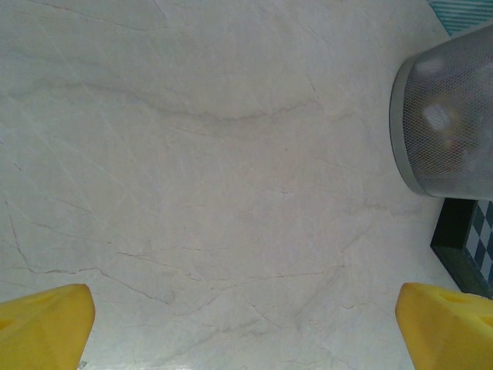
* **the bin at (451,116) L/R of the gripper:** Right
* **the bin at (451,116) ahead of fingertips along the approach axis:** 0.273 m
